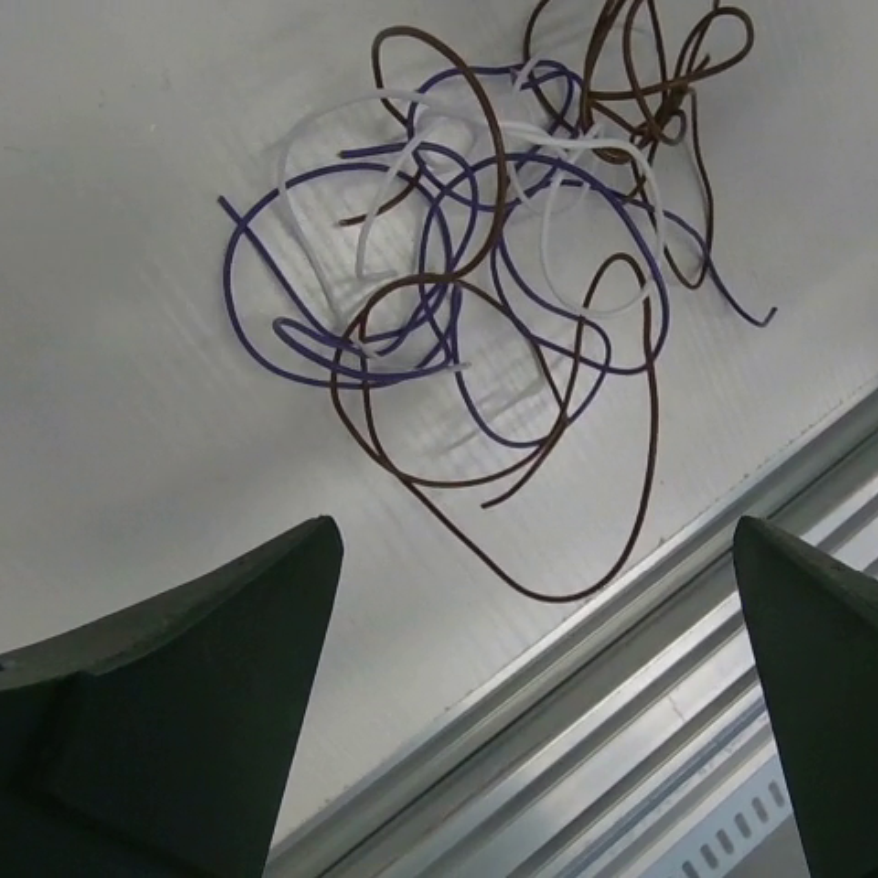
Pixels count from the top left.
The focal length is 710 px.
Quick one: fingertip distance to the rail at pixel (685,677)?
The Euclidean distance from the gripper fingertips to the rail at pixel (685,677) is 18 cm.
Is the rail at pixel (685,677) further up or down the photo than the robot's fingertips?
In the photo, the rail at pixel (685,677) appears further down.
